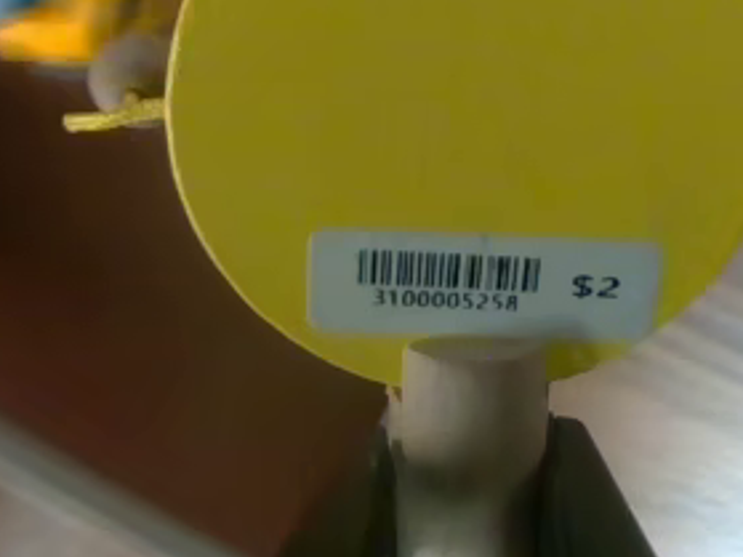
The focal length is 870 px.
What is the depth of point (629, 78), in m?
0.069
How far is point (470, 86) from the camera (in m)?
0.069
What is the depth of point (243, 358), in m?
0.310
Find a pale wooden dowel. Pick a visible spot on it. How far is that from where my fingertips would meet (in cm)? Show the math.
Where the fingertips would meet: pixel (440, 471), depth ≈ 9.5 cm
Pale wooden dowel: pixel (470, 411), depth ≈ 7.1 cm
Ahead = object depth - fingertip depth = 7.1 - 9.5 = -2.4 cm
Right of the fingertips ≈ 0.2 cm
Down from the fingertips ≈ -1.4 cm
Straight-line distance = sqrt(ahead^2 + right^2 + down^2) = sqrt((-2.4)^2 + 0.2^2 + (-1.4)^2) = 2.8 cm
